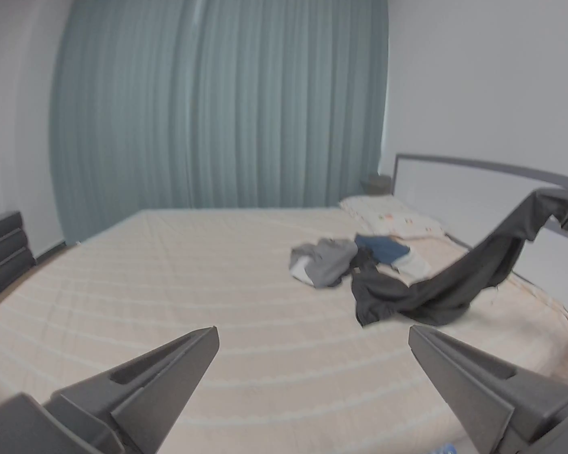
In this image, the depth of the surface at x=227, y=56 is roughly five feet.
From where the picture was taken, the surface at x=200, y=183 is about six feet away.
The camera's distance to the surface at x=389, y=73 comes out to five feet.
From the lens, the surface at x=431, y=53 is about three feet away.
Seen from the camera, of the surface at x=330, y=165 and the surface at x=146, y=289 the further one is the surface at x=330, y=165.
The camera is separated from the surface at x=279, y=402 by one foot.
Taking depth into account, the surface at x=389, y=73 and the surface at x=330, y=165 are three feet apart.
